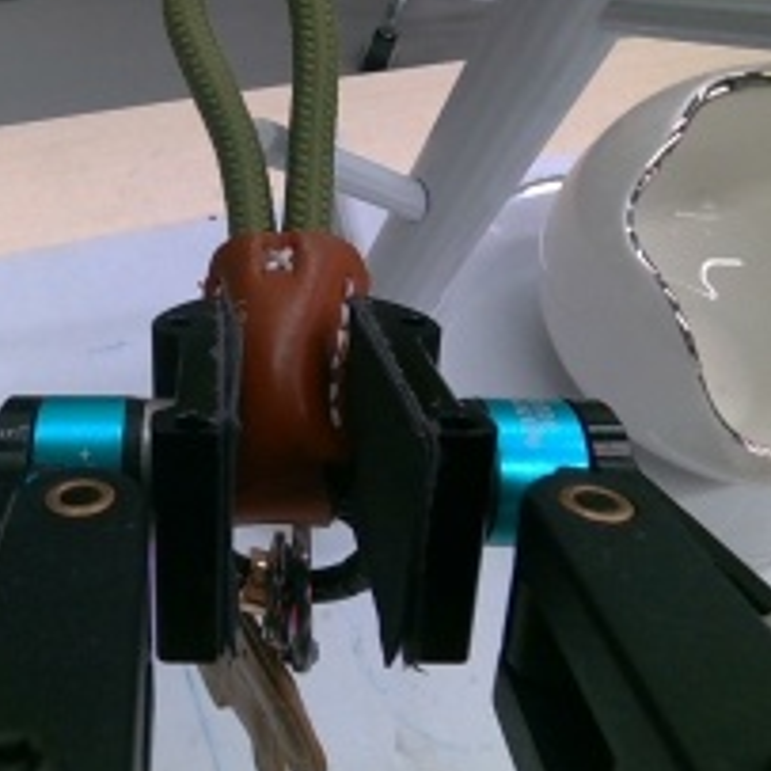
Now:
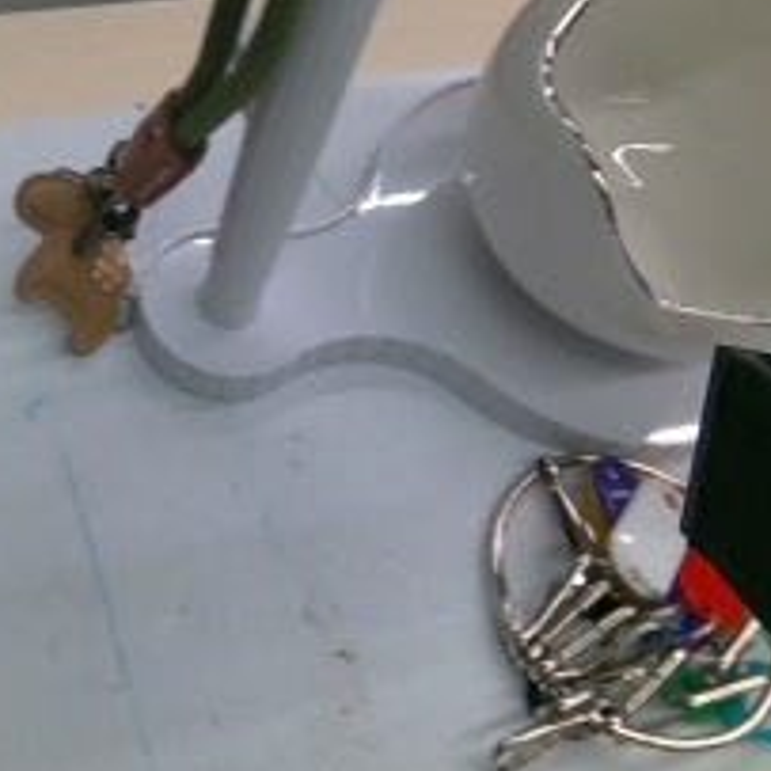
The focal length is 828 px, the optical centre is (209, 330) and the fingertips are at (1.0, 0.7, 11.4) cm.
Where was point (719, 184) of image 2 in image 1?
out of view
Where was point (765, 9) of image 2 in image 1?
out of view
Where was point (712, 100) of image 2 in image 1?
out of view
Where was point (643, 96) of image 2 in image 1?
[715, 213]
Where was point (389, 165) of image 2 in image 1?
[461, 271]
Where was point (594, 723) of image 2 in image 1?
out of view
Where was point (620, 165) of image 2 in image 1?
[696, 277]
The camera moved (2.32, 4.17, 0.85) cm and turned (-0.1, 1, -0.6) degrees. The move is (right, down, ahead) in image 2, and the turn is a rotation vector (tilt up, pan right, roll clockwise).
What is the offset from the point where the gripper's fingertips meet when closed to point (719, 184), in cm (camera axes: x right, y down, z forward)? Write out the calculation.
Same point in image 1: out of view, so can't triangulate
Estimated depth ≈ 29.2 cm
Right of the camera ≈ 18.2 cm
Down from the camera ≈ -5.2 cm
Offset = (right, down, depth) - fingertips = (18.2, -5.2, 29.2) - (1.0, 0.7, 11.4) = (17.2, -5.9, 17.8) cm
Between the fingers? no
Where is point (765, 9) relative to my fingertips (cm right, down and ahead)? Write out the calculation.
Same point in image 1: out of view, so can't triangulate
Estimated depth ≈ 25.9 cm
Right of the camera ≈ 17.6 cm
Down from the camera ≈ -10.2 cm
Offset = (right, down, depth) - fingertips = (17.6, -10.2, 25.9) - (1.0, 0.7, 11.4) = (16.6, -10.9, 14.5) cm
Between the fingers? no
